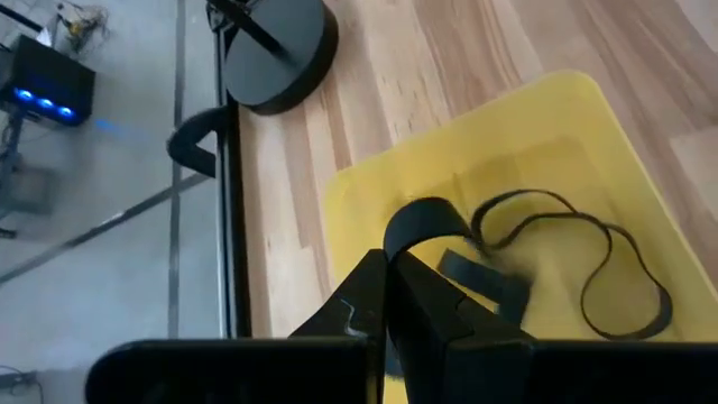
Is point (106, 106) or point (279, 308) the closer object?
point (279, 308)

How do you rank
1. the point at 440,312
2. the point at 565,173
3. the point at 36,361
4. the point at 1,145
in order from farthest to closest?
1. the point at 1,145
2. the point at 36,361
3. the point at 565,173
4. the point at 440,312

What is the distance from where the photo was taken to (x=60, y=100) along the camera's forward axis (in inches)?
105.47

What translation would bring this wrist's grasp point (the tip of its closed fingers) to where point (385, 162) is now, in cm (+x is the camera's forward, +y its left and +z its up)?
(14.9, -0.7, 5.0)

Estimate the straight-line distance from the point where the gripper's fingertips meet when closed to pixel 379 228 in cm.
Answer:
19.6

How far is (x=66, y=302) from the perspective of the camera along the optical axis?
7.392ft

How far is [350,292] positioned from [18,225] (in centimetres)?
398.3

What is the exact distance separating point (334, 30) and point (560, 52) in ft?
0.741

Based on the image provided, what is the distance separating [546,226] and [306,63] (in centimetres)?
27.2

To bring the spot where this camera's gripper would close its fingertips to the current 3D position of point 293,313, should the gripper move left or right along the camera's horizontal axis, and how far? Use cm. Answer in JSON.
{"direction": "left", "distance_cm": 7.2}

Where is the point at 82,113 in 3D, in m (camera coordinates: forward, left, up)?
(2.792, 2.172, 0.709)

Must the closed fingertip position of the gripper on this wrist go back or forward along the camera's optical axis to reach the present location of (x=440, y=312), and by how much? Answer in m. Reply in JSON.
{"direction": "back", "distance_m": 0.042}

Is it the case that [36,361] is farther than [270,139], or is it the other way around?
[36,361]

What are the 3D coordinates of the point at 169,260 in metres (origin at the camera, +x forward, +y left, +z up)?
(1.862, 0.989, -0.287)

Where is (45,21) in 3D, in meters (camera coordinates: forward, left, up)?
(3.376, 2.967, 1.718)

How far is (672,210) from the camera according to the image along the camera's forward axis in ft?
0.691

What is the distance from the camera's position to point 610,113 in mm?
203

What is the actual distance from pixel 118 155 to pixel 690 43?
288.4 centimetres

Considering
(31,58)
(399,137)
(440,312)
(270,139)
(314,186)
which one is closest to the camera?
(440,312)

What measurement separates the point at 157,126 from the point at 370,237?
241.4 cm

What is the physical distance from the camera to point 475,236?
258 mm

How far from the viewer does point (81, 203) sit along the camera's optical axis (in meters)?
2.509

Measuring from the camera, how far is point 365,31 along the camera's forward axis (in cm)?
37.4

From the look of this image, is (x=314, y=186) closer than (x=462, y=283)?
No

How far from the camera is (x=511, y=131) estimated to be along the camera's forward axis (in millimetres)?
240

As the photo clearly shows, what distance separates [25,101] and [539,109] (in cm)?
354.4

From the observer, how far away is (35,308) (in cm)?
243.5
